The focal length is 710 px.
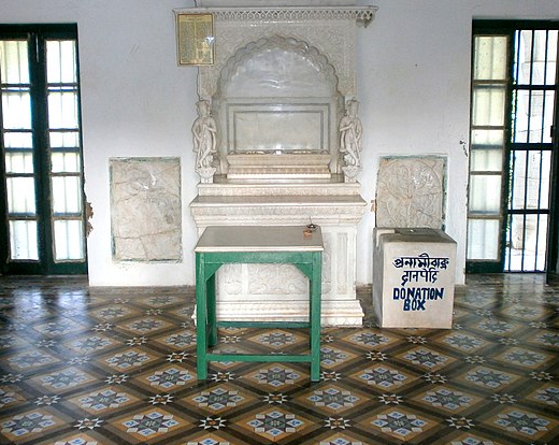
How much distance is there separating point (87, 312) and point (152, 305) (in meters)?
0.58

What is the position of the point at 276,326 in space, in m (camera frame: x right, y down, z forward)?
(-0.02, 0.81, 5.57)

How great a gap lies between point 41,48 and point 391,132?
3678 mm

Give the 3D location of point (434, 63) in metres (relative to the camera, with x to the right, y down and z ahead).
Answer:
(1.50, -1.53, 6.95)

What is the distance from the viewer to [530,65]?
24.4 feet

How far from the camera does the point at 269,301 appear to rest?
5.99m

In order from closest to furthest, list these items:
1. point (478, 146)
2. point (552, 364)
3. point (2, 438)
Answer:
1. point (2, 438)
2. point (552, 364)
3. point (478, 146)

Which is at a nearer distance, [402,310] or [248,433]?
[248,433]

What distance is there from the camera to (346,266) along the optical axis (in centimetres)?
597

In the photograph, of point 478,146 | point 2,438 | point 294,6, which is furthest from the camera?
point 478,146

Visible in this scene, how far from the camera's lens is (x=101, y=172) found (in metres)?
7.09

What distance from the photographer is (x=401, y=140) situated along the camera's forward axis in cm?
707

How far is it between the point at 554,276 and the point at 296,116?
10.4 feet

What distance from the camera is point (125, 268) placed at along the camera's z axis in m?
7.19

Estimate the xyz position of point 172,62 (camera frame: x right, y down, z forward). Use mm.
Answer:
(-1037, -1547, 6890)

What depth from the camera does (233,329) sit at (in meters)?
5.86

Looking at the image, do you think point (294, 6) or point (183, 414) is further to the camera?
point (294, 6)

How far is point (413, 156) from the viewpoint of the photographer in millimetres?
7087

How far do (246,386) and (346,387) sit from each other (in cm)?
66

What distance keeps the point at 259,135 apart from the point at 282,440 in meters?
3.59

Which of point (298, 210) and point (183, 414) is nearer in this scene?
point (183, 414)

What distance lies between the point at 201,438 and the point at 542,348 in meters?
2.84

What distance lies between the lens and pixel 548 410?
4418mm
